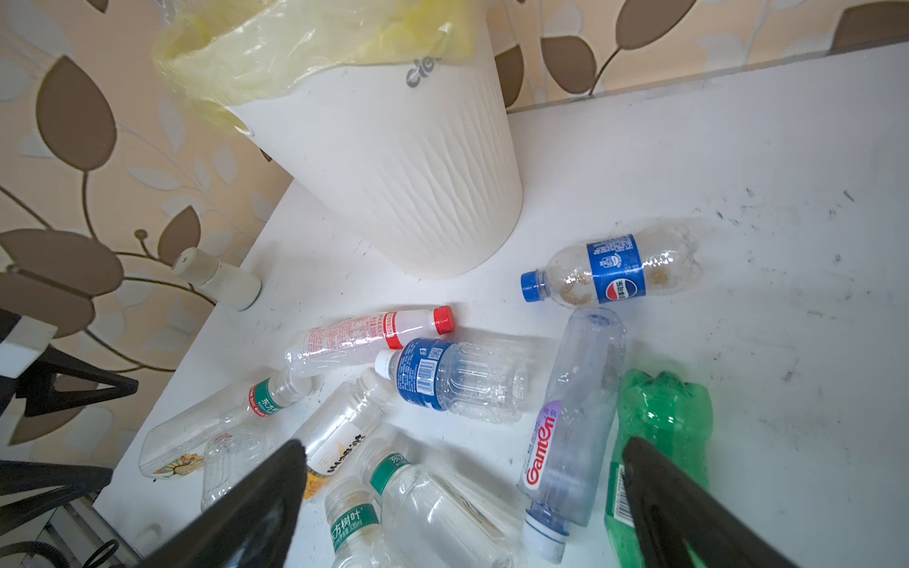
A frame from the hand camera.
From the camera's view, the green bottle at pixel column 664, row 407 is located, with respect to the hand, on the right.
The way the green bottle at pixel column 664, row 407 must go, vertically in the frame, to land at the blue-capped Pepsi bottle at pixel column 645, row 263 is up.
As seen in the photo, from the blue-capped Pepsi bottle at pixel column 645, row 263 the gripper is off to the left.
